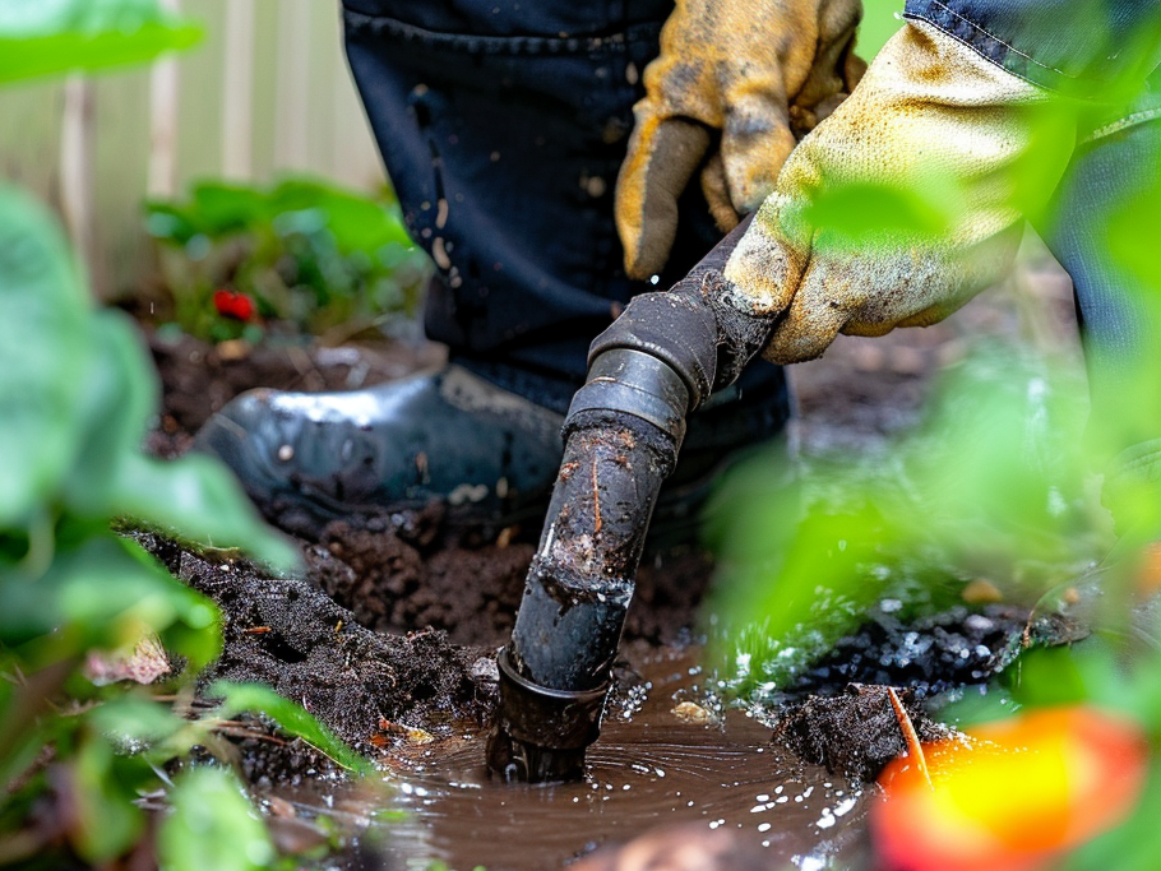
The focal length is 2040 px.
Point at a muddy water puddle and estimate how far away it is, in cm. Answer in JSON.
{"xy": [616, 791], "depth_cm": 84.6}
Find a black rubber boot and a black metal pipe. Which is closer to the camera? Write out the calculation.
Black rubber boot: at (442, 448), depth ≈ 113.8 cm
Black metal pipe: at (611, 508), depth ≈ 84.8 cm
Depths: 84.8 < 113.8
Answer: black metal pipe
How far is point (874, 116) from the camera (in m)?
0.886
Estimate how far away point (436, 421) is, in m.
1.146
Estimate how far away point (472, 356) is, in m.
1.185
